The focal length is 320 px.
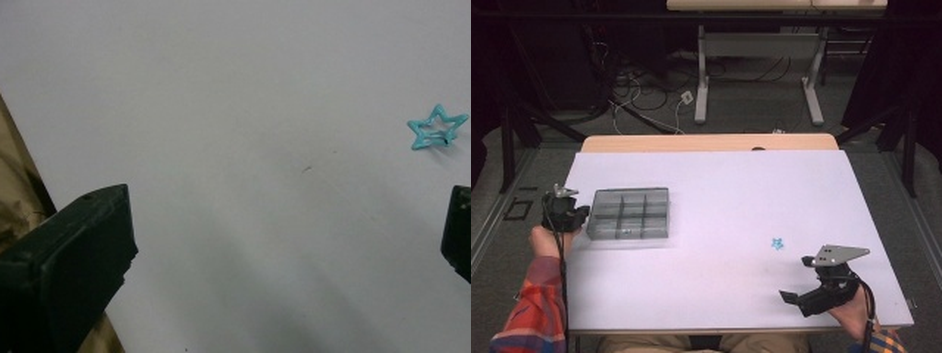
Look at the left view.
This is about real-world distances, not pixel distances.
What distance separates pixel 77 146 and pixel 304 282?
0.535ft

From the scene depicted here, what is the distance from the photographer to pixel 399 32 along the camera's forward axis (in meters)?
0.216

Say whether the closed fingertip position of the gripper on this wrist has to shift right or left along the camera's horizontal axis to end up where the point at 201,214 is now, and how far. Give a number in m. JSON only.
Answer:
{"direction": "left", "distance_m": 0.035}

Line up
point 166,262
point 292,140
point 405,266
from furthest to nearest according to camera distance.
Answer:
point 292,140, point 166,262, point 405,266

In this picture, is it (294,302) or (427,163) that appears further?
(427,163)

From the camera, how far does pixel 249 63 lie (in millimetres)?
225

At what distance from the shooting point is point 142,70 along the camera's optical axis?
0.242m

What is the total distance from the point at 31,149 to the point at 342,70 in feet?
0.690

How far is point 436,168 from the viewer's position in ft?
0.517

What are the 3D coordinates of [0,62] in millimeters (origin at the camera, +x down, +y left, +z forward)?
(-95, 194, 280)

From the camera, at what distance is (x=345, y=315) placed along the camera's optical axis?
131 millimetres

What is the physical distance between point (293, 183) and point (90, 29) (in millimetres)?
234

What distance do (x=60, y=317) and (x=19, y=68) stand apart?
0.277 metres

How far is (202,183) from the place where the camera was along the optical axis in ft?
0.588

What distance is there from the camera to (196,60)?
9.31 inches

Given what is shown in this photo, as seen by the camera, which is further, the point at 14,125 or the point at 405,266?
the point at 14,125

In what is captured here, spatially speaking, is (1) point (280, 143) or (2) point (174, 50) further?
(2) point (174, 50)

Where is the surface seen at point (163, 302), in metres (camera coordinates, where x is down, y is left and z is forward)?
(0.058, 0.032, 0.149)

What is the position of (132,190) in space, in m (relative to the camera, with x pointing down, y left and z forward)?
(0.008, 0.058, 0.186)

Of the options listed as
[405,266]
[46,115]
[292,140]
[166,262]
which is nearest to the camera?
[405,266]

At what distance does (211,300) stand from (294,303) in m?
0.038

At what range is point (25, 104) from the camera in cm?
24.3

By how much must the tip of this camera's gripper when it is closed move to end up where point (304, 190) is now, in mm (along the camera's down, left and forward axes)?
(1, -18, 54)

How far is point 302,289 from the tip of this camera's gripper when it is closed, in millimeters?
54

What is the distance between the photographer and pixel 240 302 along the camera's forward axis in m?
0.142

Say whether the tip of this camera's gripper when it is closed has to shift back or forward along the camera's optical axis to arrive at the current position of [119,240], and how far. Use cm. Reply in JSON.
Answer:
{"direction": "back", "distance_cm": 2.9}

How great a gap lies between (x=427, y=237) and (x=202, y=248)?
0.350ft
